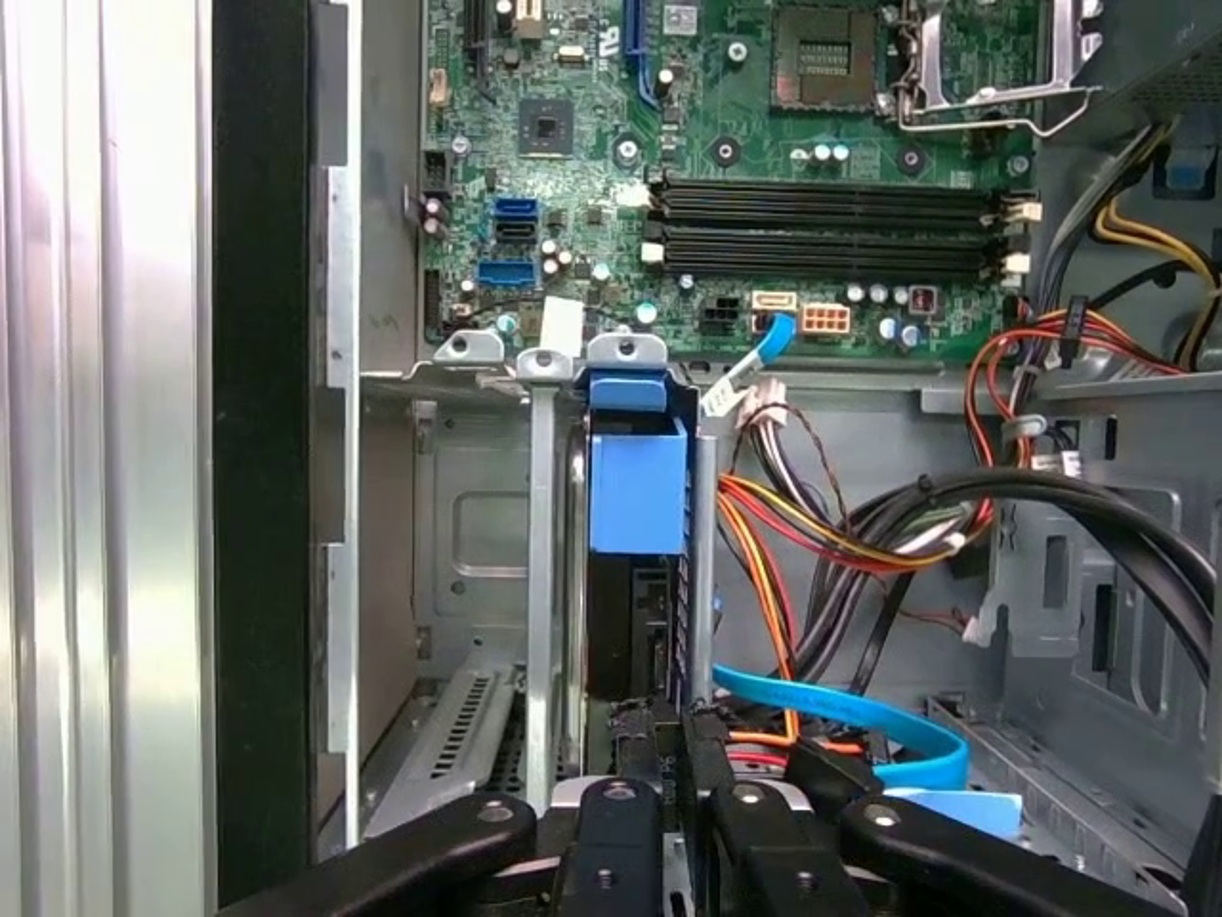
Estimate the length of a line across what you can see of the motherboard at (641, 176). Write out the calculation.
Real span ≈ 24.1 cm
Opposite edges: (423, 171), (1028, 185)
Apparent span = √((1028 - 423)² + (185 - 171)²) = 605 px
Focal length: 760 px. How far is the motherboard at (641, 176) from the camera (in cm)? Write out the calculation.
Depth = focal length × real span / apparent span = 760 × 24.1 / 605 = 30.3 cm
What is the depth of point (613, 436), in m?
0.165
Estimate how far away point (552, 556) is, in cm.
17.0
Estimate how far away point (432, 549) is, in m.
0.319
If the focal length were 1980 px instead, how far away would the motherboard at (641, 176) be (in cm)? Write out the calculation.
Depth = focal length × real span / apparent span = 1980 × 24.1 / 605 = 78.9 cm
